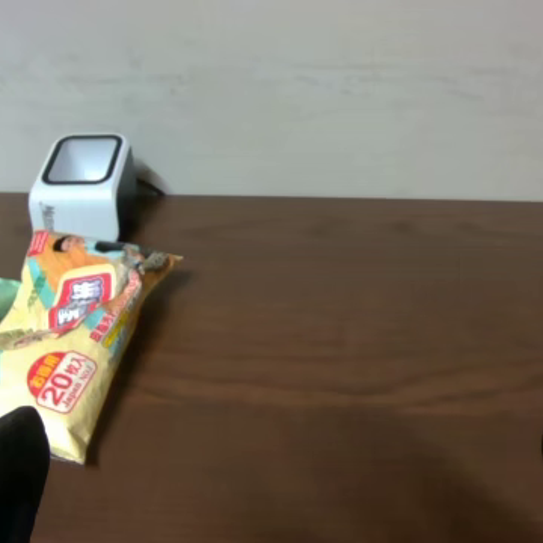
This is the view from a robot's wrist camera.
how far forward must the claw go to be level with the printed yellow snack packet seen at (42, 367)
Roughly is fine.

about 17 centimeters

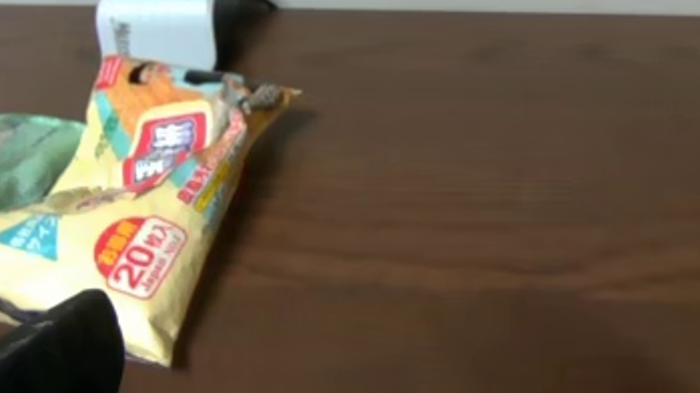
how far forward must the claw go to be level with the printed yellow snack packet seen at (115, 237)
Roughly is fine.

about 17 centimeters

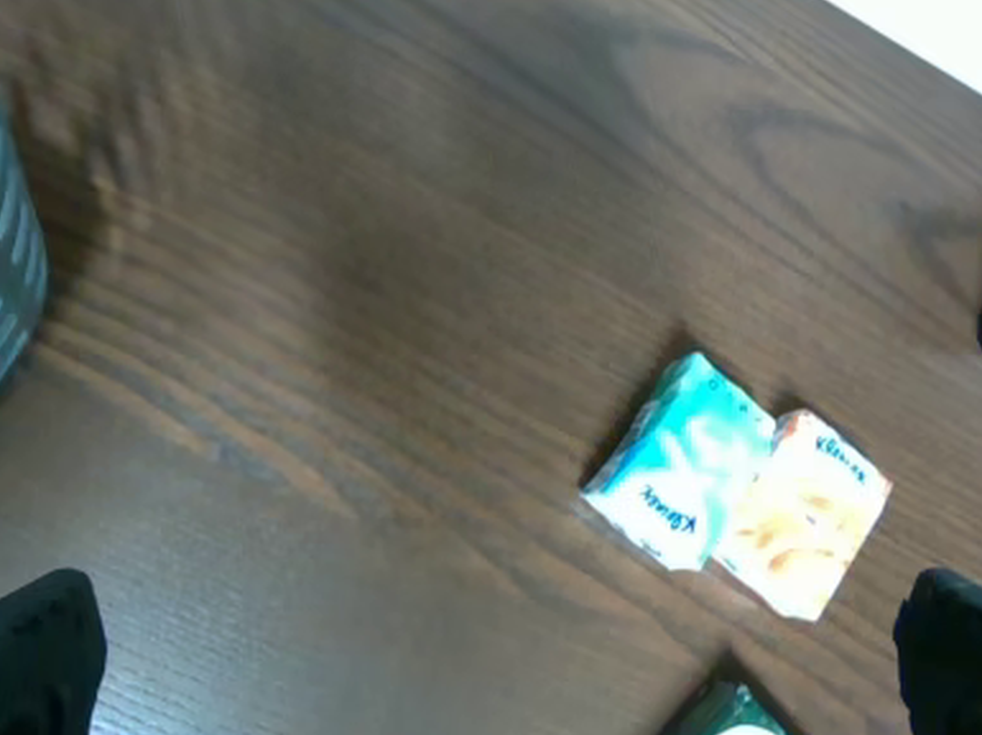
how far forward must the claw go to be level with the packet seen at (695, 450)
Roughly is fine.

about 21 centimeters

